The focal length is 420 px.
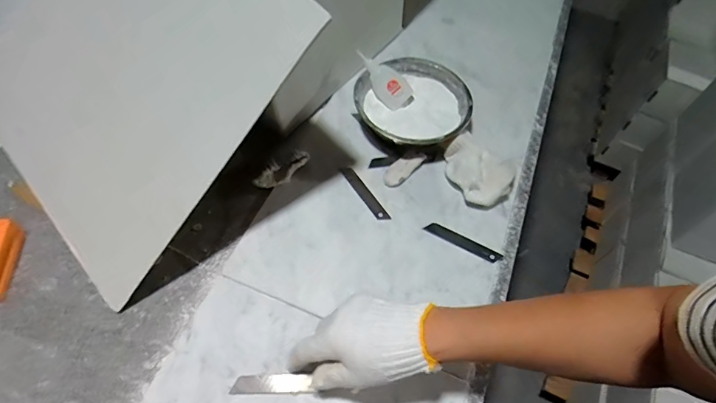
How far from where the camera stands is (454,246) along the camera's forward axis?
0.54 m

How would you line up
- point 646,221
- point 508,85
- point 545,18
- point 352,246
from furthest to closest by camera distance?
point 646,221 → point 545,18 → point 508,85 → point 352,246

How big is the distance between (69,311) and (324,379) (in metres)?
0.30

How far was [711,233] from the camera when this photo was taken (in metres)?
0.93

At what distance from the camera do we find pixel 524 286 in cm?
140.0

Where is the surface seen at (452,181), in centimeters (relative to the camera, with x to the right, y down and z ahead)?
(12.9, -2.7, 57.7)

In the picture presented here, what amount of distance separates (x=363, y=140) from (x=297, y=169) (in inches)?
4.47

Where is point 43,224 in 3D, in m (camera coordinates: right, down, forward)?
(-0.398, 0.029, 0.535)

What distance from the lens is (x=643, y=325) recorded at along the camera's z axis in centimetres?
33.6

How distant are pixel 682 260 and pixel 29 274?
1.28 metres

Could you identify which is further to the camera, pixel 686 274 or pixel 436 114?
pixel 686 274

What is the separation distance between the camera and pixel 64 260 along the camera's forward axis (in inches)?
20.06

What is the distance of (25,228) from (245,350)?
0.33m

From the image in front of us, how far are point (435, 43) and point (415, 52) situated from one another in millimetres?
39

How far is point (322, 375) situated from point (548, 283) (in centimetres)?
124.0

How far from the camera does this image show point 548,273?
143.3 cm

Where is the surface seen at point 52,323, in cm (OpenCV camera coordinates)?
(-33.7, 13.5, 46.6)

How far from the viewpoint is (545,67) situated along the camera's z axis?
2.450 ft

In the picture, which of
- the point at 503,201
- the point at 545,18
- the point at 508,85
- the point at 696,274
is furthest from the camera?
the point at 696,274

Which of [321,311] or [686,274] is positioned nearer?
[321,311]

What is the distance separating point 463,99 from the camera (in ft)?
2.04

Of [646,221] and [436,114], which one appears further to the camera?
[646,221]

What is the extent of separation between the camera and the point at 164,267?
1.660ft
